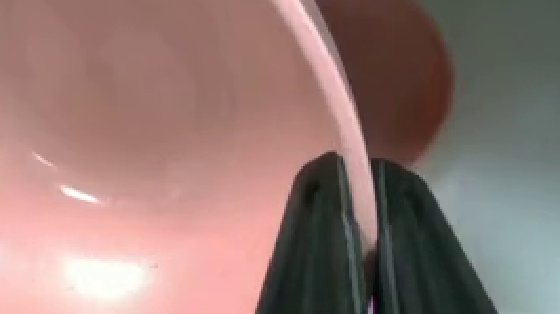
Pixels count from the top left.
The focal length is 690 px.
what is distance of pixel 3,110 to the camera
Roughly 170 mm from the viewpoint.
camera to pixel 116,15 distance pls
151 mm.
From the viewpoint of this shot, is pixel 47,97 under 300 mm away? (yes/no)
yes
